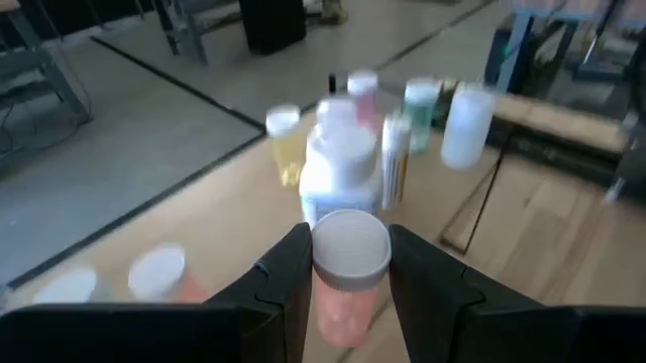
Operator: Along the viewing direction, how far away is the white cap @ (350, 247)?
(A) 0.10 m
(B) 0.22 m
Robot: (A) 0.10 m
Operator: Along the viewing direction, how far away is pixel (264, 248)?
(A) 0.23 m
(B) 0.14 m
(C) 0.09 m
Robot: (A) 0.23 m
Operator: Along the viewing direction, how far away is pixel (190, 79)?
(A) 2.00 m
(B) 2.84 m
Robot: (B) 2.84 m
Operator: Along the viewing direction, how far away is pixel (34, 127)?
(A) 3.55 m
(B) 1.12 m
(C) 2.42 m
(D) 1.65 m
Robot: (C) 2.42 m
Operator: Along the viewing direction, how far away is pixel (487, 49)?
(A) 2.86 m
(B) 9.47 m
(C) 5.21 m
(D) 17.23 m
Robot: (A) 2.86 m
